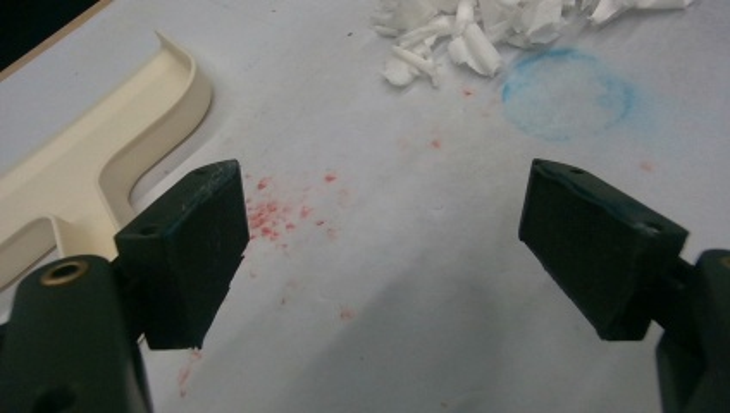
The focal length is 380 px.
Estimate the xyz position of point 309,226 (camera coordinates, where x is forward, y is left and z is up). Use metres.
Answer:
(0.147, 0.022, -0.008)

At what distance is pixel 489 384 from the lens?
103 millimetres

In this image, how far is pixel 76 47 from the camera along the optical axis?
30.9 cm

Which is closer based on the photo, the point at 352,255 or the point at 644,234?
the point at 644,234

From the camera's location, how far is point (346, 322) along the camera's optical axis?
0.123 m

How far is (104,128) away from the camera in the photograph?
0.227m

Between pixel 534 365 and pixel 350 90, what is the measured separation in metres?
0.139

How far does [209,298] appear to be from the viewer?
0.084 meters

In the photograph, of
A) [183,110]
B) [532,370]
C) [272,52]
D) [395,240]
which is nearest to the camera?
[532,370]

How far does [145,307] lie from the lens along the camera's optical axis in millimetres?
73

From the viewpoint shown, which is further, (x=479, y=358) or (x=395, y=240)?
(x=395, y=240)

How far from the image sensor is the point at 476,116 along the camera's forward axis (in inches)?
5.98

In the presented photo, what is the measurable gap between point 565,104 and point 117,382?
15.7 cm

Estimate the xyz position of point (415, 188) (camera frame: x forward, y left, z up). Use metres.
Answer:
(0.142, -0.019, 0.007)

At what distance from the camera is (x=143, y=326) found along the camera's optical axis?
74 mm

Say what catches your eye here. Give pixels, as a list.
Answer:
- dustpan (93,162)
- blue chalky ring (569,95)

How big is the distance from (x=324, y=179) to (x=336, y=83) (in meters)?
0.059
